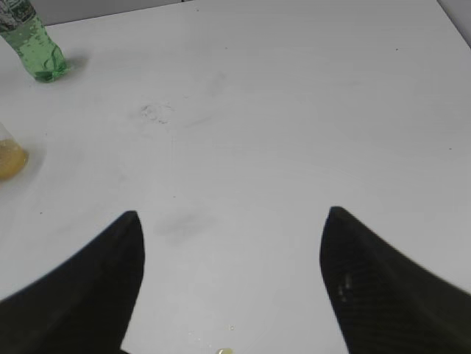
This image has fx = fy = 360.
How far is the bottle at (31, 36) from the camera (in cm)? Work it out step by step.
Real size ≈ 5.3 cm
Endpoints: (13, 49), (44, 29)
Size in the image = √((44 - 13)² + (49 - 29)²) = 37 px
Depth = focal length × real size / size in the image = 360 × 5.3 / 37 = 51.6 cm
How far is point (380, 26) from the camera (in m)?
0.52
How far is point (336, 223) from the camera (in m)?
0.11
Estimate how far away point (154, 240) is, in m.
0.37
